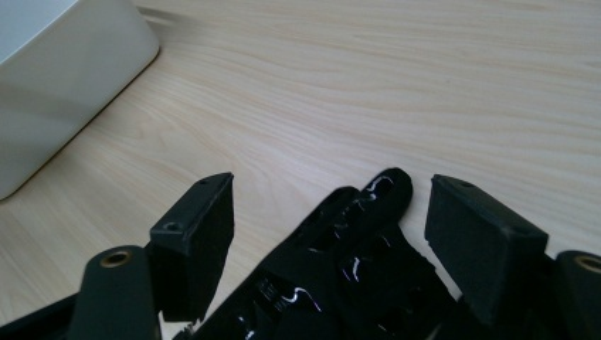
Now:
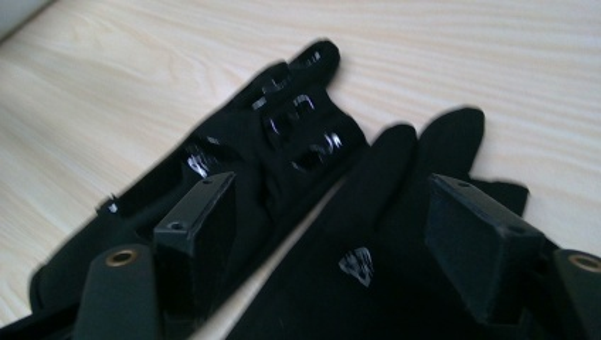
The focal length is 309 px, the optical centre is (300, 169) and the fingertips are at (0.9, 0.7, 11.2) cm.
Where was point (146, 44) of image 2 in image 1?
[207, 146]
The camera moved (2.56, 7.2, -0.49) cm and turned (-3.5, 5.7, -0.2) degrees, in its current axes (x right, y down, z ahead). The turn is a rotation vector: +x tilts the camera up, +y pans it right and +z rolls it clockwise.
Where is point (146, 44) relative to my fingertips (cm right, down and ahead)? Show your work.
Match in image 1: (207, 146)
Lens distortion: small
Corrected for the turn = (207, 146) rotated by (3.5, -5.7, 0.2) degrees = (172, 125)
Parallax in y = 125 - 44 = 81 px
Pixels from centre = 125 - 169 = -44 px
Depth = (focal length · move down - pixels from centre · move ahead) / parallax = (309 · 7.2 - (-44) · (-0.49)) / 81 = (2224.8 - 21.56) / 81 = 2203.24 / 81 = 27.2 cm
Right of the camera = (x - centre x) · depth / focal length = (146 - 300) · 27.2 / 309 = -13.6 cm
Down from the camera = (y - centre y) · depth / focal length = (44 - 169) · 27.2 / 309 = -11.0 cm
Offset = (right, down, depth) - fingertips = (-13.6, -11.0, 27.2) - (0.9, 0.7, 11.2) = (-14.5, -11.7, 16.0) cm
Between the fingers? no
